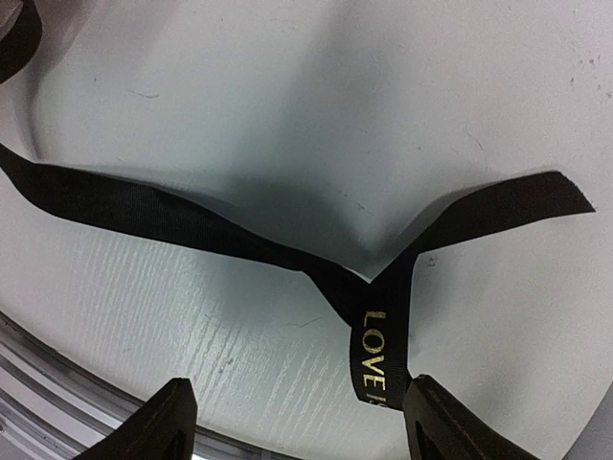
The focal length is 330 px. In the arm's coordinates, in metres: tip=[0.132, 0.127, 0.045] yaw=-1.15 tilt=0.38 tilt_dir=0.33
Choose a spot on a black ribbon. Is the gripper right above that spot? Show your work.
Black ribbon: pixel (118, 205)
Where the gripper would land: (300, 331)
Gap right in the picture ≈ -0.084 m
Gap up in the picture ≈ 0.060 m
Picture right, in the arm's axes = (cos(yaw), sin(yaw)) = (cos(-1.15), sin(-1.15)) = (0.408, -0.913)
Picture up, in the arm's axes = (-sin(yaw), cos(yaw)) = (0.913, 0.408)
Move = gap right × picture right + gap up × picture up = -0.084 × (0.408, -0.913) + 0.060 × (0.913, 0.408) = (0.021, 0.101) m
New position = tip + move = (0.132, 0.127) + (0.021, 0.101) = (0.153, 0.228) m
Distance to move = √(0.021² + 0.101²) = 0.103 m
Lined up (within 0.02 m)? 0.103 ≥ 0.02, so no
